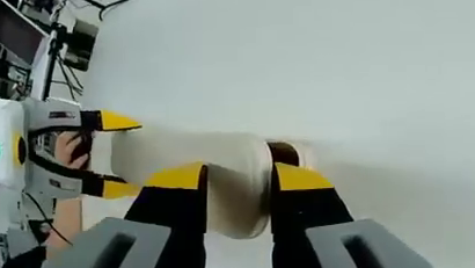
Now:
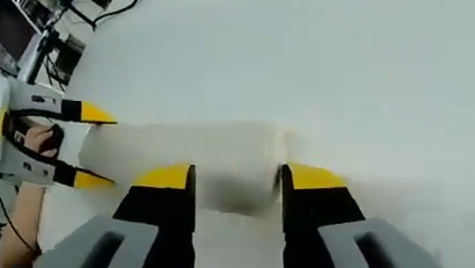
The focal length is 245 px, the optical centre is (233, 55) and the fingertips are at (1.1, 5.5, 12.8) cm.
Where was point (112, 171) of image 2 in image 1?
[141, 176]
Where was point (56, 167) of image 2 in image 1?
[83, 180]
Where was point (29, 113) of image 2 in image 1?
[49, 130]
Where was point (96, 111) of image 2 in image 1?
[117, 118]
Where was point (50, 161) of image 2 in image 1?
[76, 174]
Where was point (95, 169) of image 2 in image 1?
[125, 176]
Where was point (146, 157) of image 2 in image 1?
[169, 160]
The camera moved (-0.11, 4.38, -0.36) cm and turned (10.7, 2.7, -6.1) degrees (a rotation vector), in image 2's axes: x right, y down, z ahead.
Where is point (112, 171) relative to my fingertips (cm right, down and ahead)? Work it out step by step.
Same point in image 1: (141, 176)
Lens distortion: large, but it has little effect on this depth
Without the rotation = (141, 176) rotated by (-10.7, -2.7, 6.1) degrees = (99, 230)
Disparity in y = 230 - 171 = 59 px
Pixels from centre = 230 - 55 = 175 px
Depth = (focal length * move down - pixels from centre * move ahead) / disparity = (245 * 4.38 - 175 * (-0.36)) / 59 = (1073.1 - (-63)) / 59 = 1136.1 / 59 = 19.3 cm
Right of the camera: about -11.5 cm
Down from the camera: about 11.0 cm
From the fingertips = (right, down, depth) - fingertips = (-11.5, 11.0, 19.3) - (1.1, 5.5, 12.8) = (-12.6, 5.5, 6.5) cm
Between the fingers? no
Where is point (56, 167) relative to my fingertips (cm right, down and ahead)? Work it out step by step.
Same point in image 1: (83, 180)
Lens distortion: large, but it has little effect on this depth
Without the rotation = (83, 180) rotated by (-10.7, -2.7, 6.1) degrees = (30, 229)
Disparity in y = 229 - 167 = 62 px
Pixels from centre = 229 - 55 = 174 px
Depth = (focal length * move down - pixels from centre * move ahead) / disparity = (245 * 4.38 - 174 * (-0.36)) / 62 = (1073.1 - (-62.64)) / 62 = 1135.74 / 62 = 18.3 cm
Right of the camera: about -18.3 cm
Down from the camera: about 11.6 cm
From the fingertips = (right, down, depth) - fingertips = (-18.3, 11.6, 18.3) - (1.1, 5.5, 12.8) = (-19.4, 6.1, 5.5) cm
Between the fingers? no
